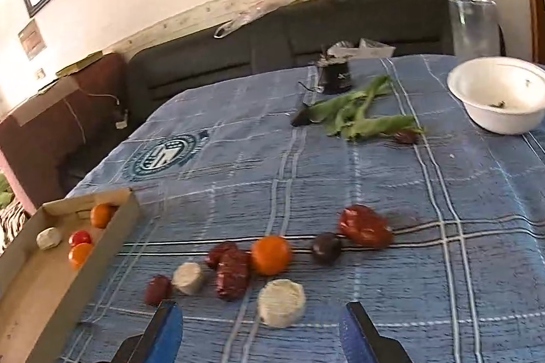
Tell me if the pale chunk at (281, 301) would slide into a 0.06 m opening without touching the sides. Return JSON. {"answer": true}
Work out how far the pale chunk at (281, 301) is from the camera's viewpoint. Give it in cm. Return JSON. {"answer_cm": 21.5}
